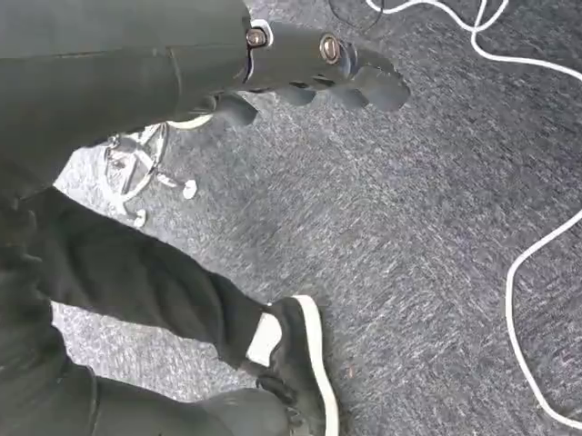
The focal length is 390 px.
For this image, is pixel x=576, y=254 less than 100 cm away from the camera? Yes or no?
yes

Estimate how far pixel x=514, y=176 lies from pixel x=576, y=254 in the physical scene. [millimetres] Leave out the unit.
111

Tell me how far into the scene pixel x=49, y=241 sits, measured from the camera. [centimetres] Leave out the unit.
48.6

